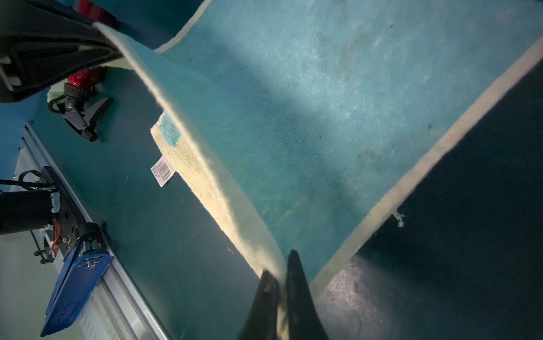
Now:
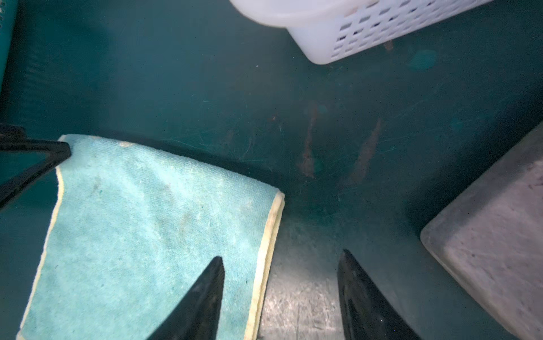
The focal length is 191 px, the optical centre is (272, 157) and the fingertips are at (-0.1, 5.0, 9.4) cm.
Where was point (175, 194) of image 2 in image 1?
[352, 9]
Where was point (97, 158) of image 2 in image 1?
out of view
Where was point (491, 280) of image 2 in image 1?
out of view
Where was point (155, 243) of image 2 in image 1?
[306, 62]
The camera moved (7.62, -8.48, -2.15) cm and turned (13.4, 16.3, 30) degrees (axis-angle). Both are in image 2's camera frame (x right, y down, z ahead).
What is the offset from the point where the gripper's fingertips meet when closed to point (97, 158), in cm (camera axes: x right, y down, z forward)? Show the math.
Same point in image 1: out of view, so can't triangulate
Depth by eye ≈ 20.2 cm
Right of the camera = (x − centre x) × depth / focal length = (97 − 272) × 20.2 / 191 = -18.5 cm
Down from the camera = (y − centre y) × depth / focal length = (158 − 157) × 20.2 / 191 = 0.1 cm
Offset = (right, down, depth) − fingertips = (-18.5, 0.1, 20.2) − (-0.1, 5.0, 9.4) = (-18.4, -4.9, 10.8) cm
Would closing now pinch that exact spot? no
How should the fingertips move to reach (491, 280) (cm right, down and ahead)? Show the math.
Same point in image 1: out of view, so can't triangulate
Depth by eye ≈ 10.2 cm
Right of the camera ≈ 11.7 cm
Down from the camera ≈ 6.2 cm
Offset = (right, down, depth) − fingertips = (11.7, 6.2, 10.2) − (-0.1, 5.0, 9.4) = (11.8, 1.2, 0.8) cm
Would closing now pinch that exact spot? no
